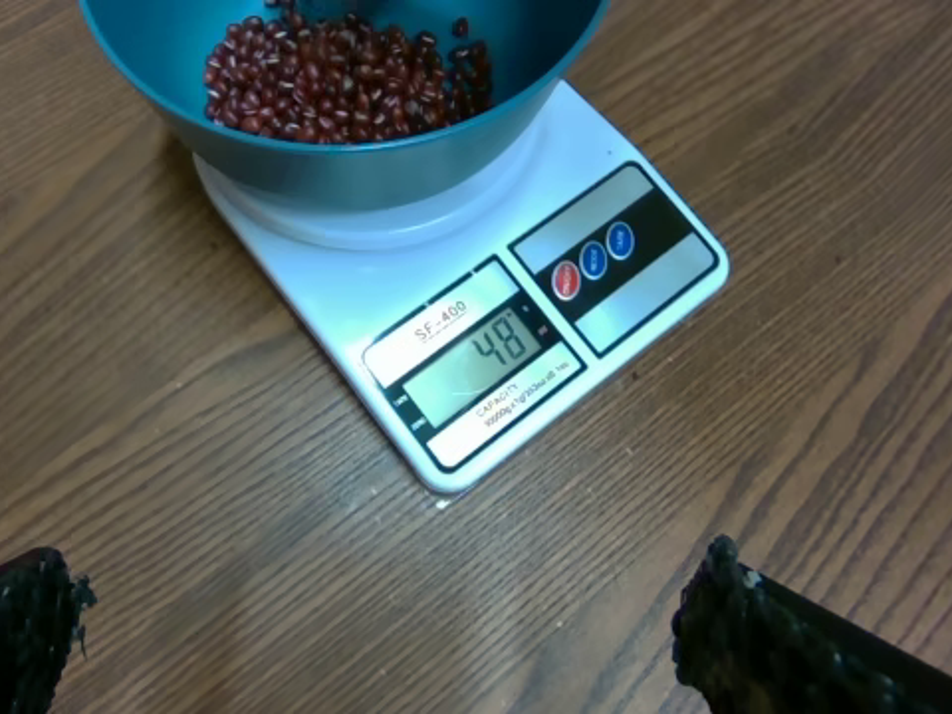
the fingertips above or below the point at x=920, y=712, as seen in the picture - above
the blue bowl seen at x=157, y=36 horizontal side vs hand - left
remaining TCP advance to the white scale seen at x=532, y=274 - 0.165 m
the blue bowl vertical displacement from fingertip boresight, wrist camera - up by 0.075 m
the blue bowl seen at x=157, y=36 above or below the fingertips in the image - above
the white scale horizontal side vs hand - right
